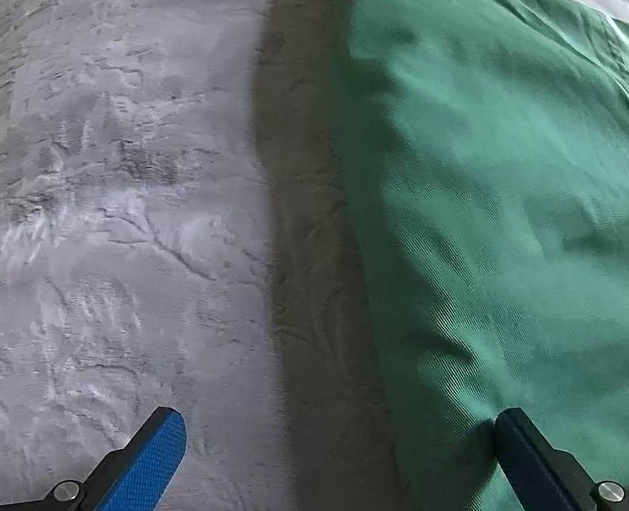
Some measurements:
Where along the depth axis is the grey blanket at (57,188), counting from the camera (inches)? Round it. Answer: 7
Where along the depth axis is the spot at (149,74), counting from the camera (inches)? Round it. Answer: 8
Where along the depth axis is the spot at (240,325), counting from the camera (inches)? Round it. Answer: 6
Where along the depth axis is the spot at (99,301), counting from the camera (inches)? Round it. Answer: 6
Where along the depth axis is the spot at (216,124), counting from the camera (inches)? Round it. Answer: 7
Where along the depth axis is the spot at (245,388), counting from the camera (inches)? Round it. Answer: 6
Quick one: depth of the spot at (597,492) (inches)? Round it. Answer: 2
